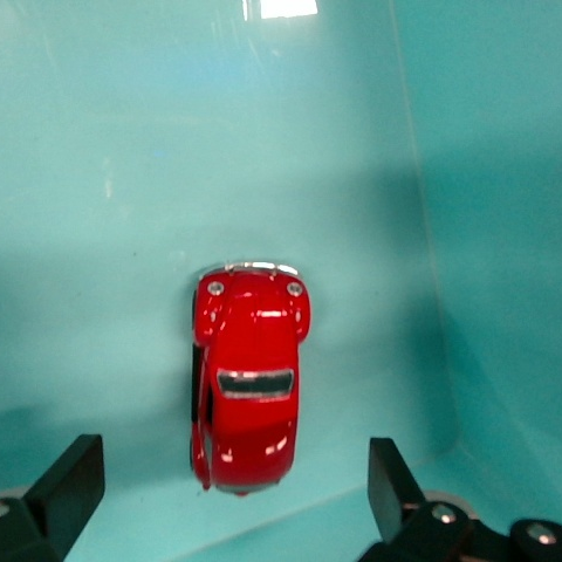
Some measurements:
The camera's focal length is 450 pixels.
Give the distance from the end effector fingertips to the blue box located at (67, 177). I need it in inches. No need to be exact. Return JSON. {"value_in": 5}
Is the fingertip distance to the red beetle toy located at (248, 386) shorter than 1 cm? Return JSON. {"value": false}
